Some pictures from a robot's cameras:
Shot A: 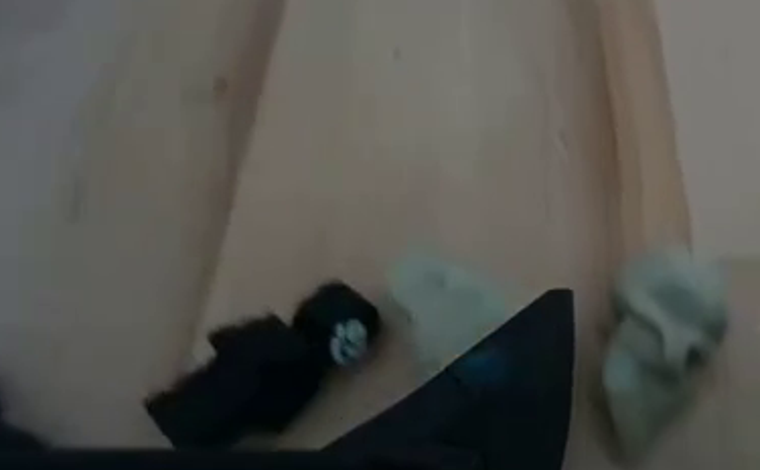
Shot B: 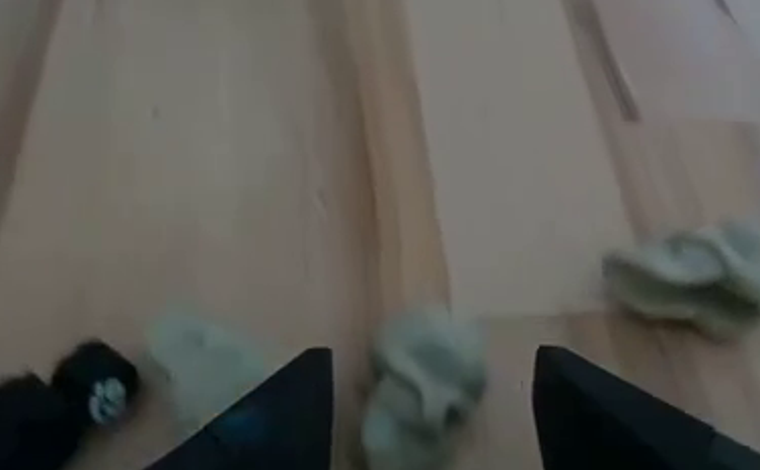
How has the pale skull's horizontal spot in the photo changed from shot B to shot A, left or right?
Right
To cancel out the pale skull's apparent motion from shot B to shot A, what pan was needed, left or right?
Right
